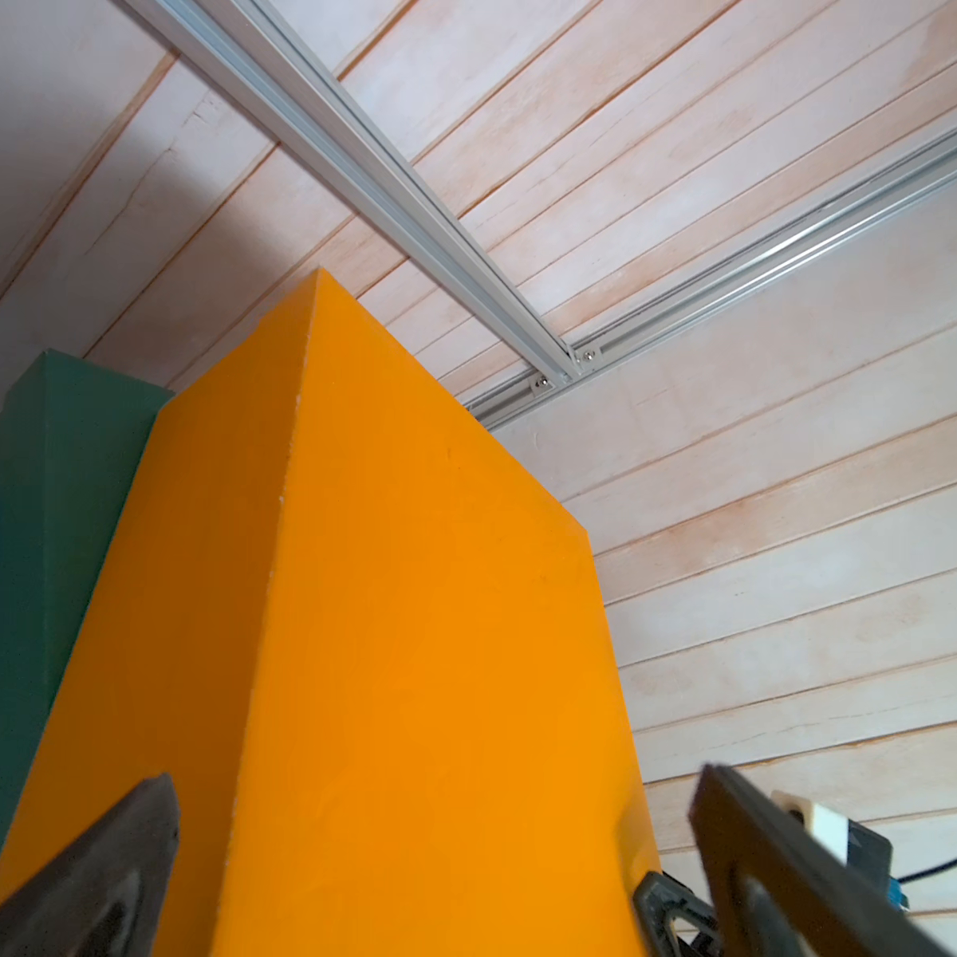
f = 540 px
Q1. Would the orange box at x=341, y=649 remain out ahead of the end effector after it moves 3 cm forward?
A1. Yes

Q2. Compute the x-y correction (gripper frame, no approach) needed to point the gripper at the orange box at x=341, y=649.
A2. Left: 2.8 cm, then down: 2.3 cm

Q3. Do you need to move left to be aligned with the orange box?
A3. Yes

